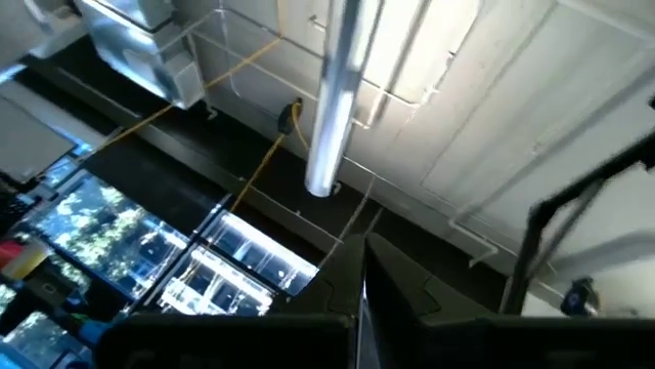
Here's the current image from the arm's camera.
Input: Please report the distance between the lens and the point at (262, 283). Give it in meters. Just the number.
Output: 2.33
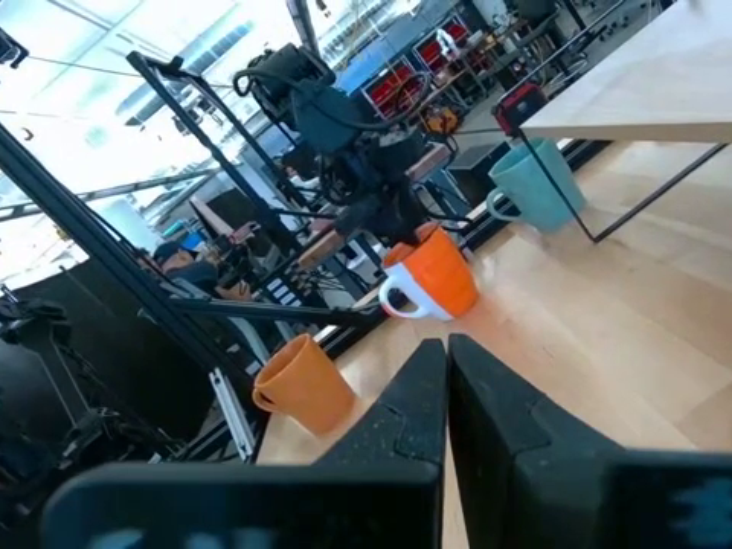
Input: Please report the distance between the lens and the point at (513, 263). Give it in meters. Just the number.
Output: 0.62
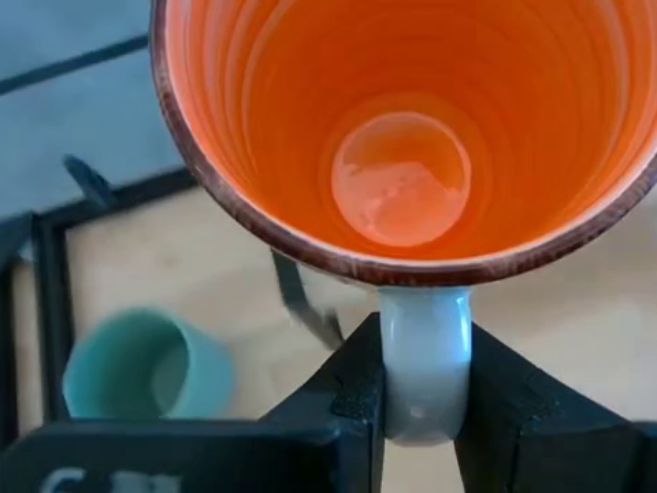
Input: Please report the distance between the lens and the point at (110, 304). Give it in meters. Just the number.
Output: 0.43
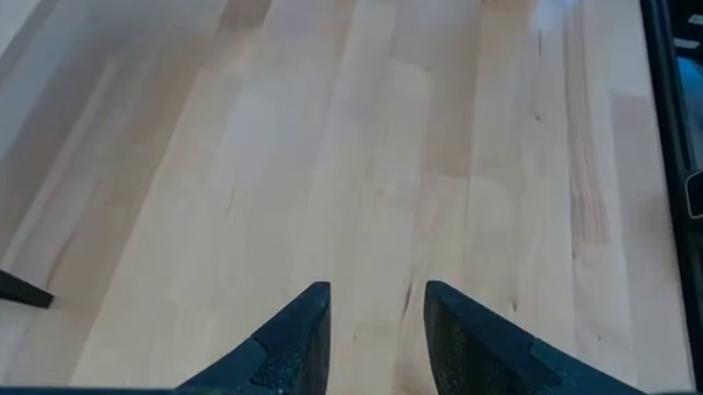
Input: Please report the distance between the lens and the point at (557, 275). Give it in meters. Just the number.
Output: 0.39
